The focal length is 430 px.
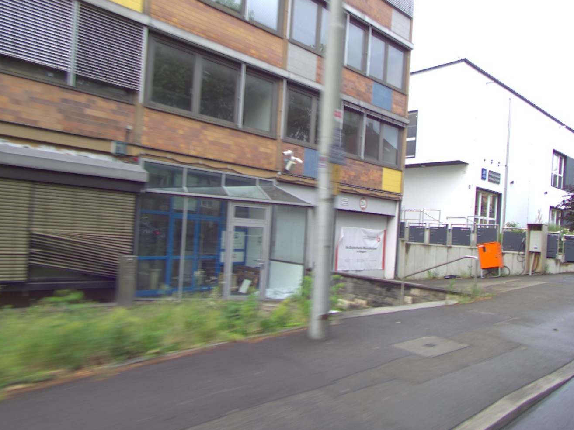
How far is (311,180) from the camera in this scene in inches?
615

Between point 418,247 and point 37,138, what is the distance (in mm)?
14987

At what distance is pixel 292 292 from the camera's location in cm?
1305

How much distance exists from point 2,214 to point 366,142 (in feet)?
52.8

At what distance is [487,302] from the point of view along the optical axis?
26.7 feet

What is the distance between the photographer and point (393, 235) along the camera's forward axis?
19.6m

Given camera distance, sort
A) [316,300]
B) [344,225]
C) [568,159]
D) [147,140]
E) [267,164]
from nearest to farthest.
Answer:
[147,140] < [316,300] < [267,164] < [344,225] < [568,159]

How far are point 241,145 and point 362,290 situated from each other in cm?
565

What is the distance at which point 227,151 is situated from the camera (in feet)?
43.2

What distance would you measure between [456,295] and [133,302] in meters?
7.68

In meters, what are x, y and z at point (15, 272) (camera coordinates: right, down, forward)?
(-5.74, 1.17, 8.95)

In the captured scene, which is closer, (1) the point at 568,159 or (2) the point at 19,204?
(2) the point at 19,204

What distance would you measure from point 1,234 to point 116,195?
2.53 meters

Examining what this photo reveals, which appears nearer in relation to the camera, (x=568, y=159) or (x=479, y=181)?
(x=479, y=181)

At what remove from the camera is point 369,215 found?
1891 cm

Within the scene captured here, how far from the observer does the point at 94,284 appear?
10.1 meters

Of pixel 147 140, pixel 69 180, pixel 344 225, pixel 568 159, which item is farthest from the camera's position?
pixel 568 159

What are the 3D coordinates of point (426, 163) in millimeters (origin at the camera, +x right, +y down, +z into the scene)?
(7970, -2846, 25142)

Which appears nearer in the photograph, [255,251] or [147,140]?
[147,140]

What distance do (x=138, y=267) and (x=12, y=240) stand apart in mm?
3095

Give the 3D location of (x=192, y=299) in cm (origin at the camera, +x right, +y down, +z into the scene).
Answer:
(-258, 221, 1170)

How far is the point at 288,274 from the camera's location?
13.6 meters

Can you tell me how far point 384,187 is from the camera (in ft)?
61.1
